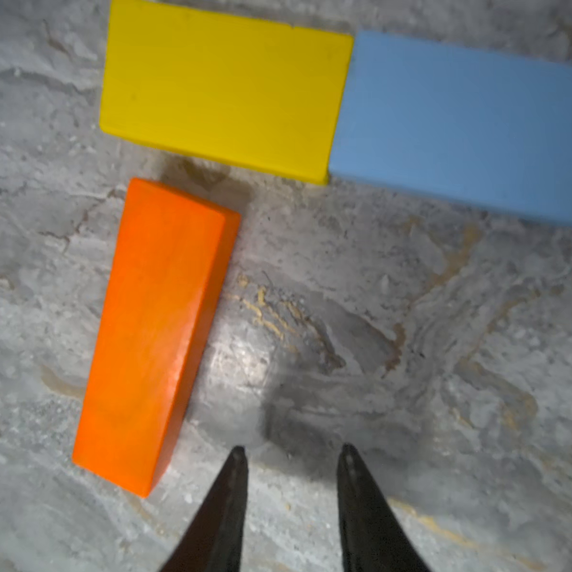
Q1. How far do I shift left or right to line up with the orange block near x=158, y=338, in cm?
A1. left: 4.0 cm

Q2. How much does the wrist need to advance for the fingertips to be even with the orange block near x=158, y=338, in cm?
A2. ~1.3 cm

